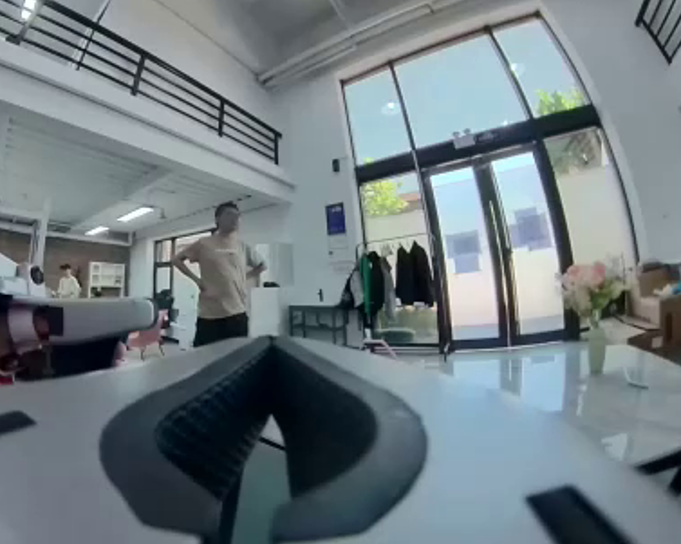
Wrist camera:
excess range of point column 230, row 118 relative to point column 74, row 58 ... 6.1 feet.
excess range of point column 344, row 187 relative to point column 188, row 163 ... 4.2 feet.
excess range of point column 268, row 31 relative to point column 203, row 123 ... 2.4 feet.
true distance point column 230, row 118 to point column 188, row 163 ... 4.1 feet.
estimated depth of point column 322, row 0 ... 10.0 feet.
